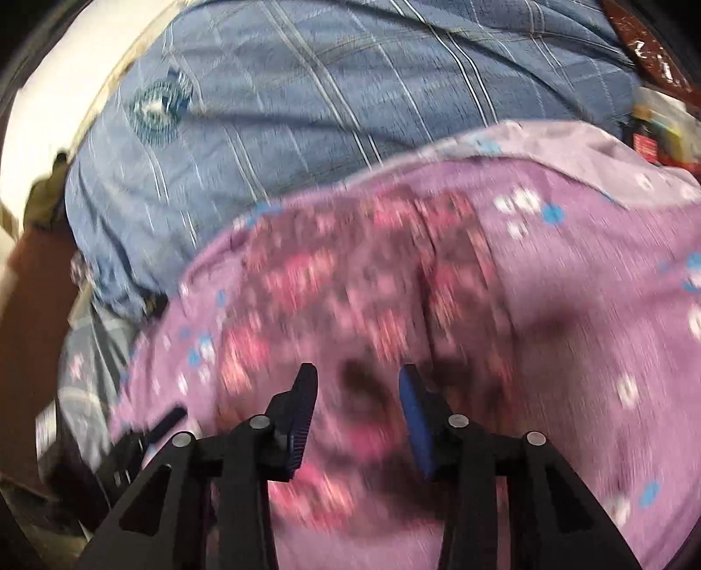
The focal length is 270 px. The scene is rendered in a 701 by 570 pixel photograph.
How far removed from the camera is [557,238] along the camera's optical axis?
0.17 metres

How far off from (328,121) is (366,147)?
2.21 inches

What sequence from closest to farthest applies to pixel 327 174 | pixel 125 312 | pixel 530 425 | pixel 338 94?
pixel 530 425
pixel 338 94
pixel 327 174
pixel 125 312

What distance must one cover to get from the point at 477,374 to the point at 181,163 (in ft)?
1.51

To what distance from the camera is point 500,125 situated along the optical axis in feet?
0.74

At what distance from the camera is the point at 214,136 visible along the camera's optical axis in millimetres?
292

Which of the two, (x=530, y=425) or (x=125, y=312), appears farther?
(x=125, y=312)

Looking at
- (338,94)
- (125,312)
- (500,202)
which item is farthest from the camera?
(125,312)

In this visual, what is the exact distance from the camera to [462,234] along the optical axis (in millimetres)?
204

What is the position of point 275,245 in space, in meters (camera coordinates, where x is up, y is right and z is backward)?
(0.053, -0.080, -0.259)

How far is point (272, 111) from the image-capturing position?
0.26 m

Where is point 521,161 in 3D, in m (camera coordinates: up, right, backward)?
(0.136, 0.165, -0.205)

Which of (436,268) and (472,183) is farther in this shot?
(472,183)

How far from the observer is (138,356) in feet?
1.33

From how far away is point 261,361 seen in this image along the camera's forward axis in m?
0.19

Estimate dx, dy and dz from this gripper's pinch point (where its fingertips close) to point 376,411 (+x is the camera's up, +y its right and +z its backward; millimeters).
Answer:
(-27, 11, -14)

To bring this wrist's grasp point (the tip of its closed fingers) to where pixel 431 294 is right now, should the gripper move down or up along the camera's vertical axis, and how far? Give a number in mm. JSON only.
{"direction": "up", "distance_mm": 39}

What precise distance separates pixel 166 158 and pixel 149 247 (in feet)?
0.61

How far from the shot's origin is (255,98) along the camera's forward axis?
25.4 centimetres

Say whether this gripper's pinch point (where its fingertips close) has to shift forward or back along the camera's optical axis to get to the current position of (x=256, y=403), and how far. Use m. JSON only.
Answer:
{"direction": "forward", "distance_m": 0.048}

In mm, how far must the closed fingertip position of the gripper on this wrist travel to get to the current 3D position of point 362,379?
25

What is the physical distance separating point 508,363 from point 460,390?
3.6cm

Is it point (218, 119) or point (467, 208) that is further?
point (218, 119)

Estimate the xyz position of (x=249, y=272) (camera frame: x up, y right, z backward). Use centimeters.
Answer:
(2.7, -10.8, -25.9)

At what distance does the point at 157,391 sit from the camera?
307mm

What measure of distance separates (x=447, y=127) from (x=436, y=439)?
0.31 meters

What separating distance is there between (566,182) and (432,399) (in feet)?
0.80
